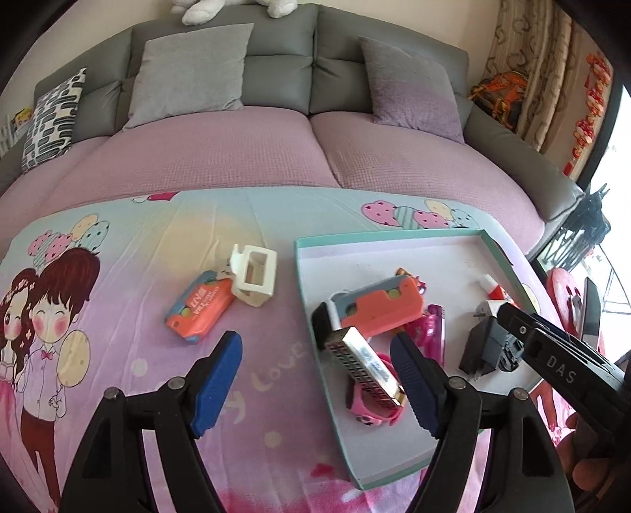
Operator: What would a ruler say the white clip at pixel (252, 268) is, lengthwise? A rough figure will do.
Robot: 6 cm
